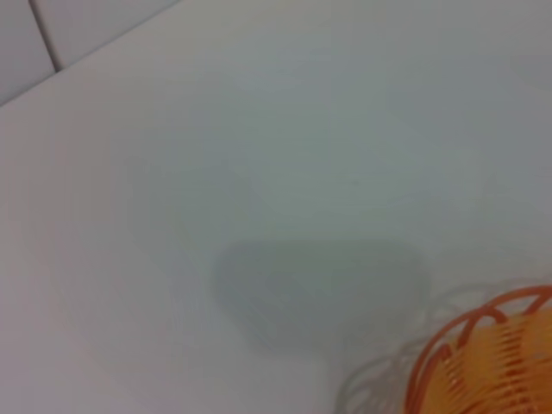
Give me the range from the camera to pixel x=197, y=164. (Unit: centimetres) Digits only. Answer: 30.8
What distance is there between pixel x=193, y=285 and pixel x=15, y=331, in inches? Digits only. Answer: 3.4
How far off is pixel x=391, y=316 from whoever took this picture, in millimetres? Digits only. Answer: 258
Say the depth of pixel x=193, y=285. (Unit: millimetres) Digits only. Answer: 265
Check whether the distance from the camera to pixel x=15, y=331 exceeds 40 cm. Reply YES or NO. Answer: NO
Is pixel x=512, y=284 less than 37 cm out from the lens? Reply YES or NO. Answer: YES
